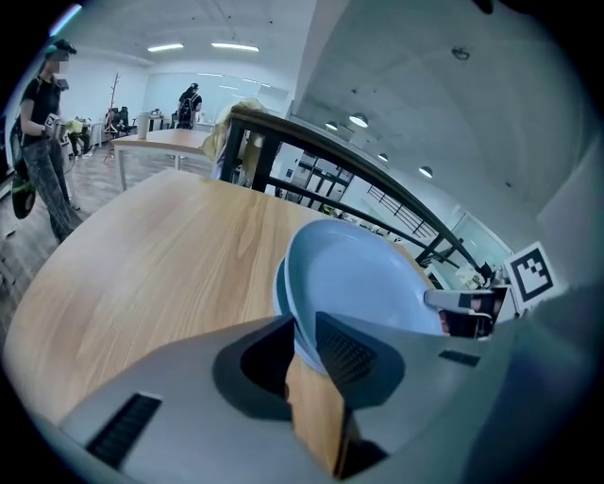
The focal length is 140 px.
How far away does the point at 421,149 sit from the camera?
3.470 m

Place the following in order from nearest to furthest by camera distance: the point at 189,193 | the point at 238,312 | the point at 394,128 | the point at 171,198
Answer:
1. the point at 238,312
2. the point at 171,198
3. the point at 189,193
4. the point at 394,128

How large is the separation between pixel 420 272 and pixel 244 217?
764 millimetres

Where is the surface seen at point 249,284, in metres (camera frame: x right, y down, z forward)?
(-0.081, 0.063, 0.211)

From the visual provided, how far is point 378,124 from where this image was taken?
12.100 feet

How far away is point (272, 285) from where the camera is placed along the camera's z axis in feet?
0.746

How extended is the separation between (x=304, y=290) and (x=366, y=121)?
4270 millimetres

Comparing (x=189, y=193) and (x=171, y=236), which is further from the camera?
(x=189, y=193)

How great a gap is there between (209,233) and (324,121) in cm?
662.1

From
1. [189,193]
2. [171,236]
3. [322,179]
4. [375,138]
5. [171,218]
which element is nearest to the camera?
[171,236]

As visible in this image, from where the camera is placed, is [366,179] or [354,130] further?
[354,130]

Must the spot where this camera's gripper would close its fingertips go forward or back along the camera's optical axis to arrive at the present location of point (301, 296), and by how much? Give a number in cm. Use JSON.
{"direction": "forward", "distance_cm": 3.0}

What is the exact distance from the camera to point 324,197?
64.6 centimetres

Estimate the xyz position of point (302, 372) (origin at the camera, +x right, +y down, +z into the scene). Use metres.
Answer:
(0.001, 0.162, 0.142)

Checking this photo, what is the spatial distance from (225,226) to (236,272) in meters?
0.122

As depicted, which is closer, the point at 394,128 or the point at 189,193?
the point at 189,193

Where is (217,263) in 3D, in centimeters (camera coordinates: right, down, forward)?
(-13.7, 3.2, 21.3)

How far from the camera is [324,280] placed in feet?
0.528

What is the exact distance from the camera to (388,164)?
18.153ft

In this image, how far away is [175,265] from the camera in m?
0.174

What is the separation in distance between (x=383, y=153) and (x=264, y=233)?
708.7 centimetres

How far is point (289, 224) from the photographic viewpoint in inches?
15.31

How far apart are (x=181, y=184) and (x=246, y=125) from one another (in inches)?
12.08

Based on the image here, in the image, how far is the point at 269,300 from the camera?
205 millimetres

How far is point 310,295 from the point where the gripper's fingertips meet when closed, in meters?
0.036

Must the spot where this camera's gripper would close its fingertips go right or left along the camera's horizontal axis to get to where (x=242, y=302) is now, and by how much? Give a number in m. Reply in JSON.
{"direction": "left", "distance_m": 0.092}

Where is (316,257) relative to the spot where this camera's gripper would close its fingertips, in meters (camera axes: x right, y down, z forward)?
(0.011, -0.036, 0.062)
